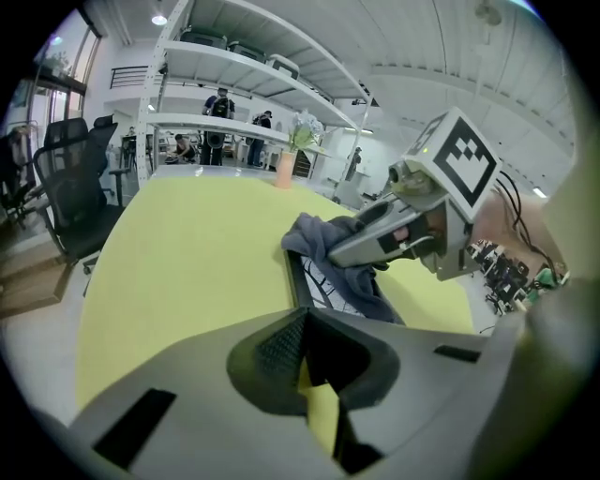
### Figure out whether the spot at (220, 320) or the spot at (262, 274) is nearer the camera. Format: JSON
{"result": "spot at (220, 320)"}

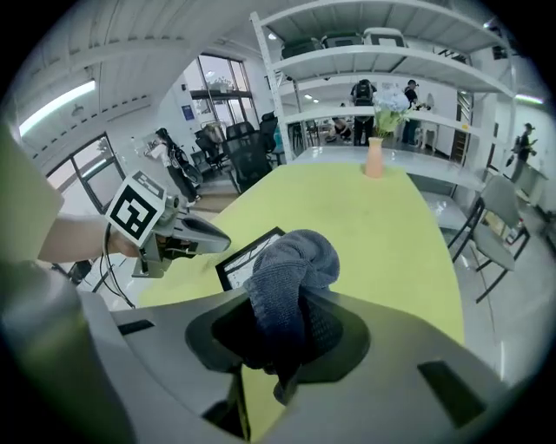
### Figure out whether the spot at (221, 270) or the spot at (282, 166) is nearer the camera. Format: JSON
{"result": "spot at (221, 270)"}

